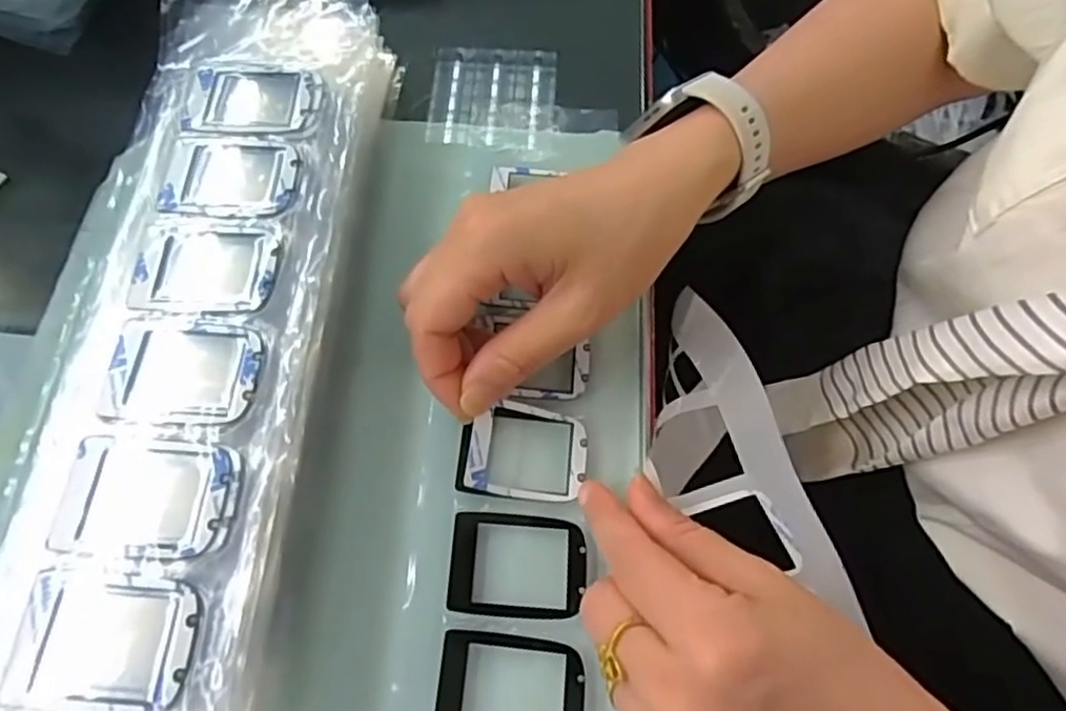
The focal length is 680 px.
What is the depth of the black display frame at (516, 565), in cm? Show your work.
Endpoints: (449, 566), (586, 566)
Real size ≈ 5.2 cm
Size in the image = 586 − 449 = 137 px
Depth = focal length × real size / size in the image = 680 × 5.2 / 137 = 25.8 cm
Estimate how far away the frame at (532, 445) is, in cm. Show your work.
Endpoints: (467, 452), (587, 452)
Real size ≈ 4.8 cm
Size in the image = 587 − 467 = 120 px
Depth = focal length × real size / size in the image = 680 × 4.8 / 120 = 27.2 cm
